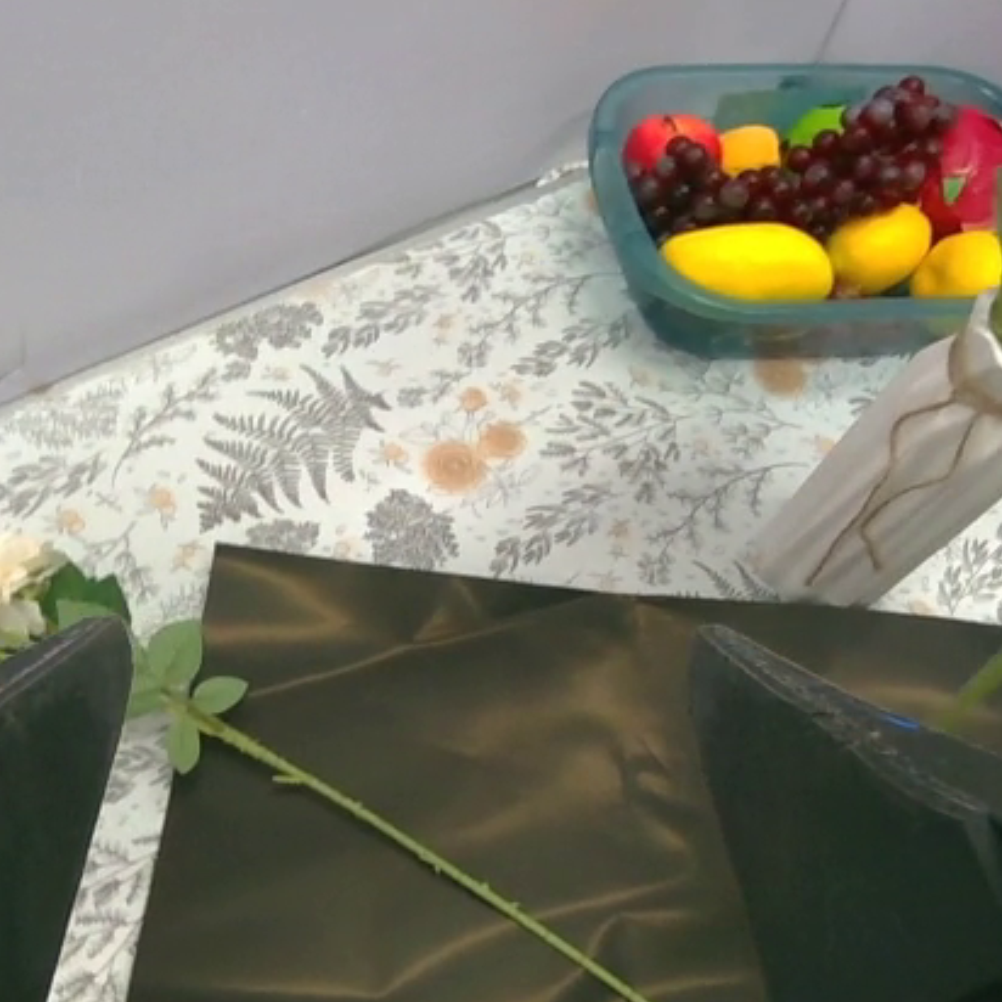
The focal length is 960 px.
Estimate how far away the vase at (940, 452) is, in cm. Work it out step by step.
Physical span ≈ 7.7 cm
Edge pixels: (886, 392), (991, 507)
Span in the image = √((991 - 886)² + (507 - 392)²) = 156 px
Distance from the camera = focal length × physical span / span in the image = 960 × 7.7 / 156 = 47.4 cm
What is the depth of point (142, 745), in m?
0.539
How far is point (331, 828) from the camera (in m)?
0.522
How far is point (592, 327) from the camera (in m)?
0.713
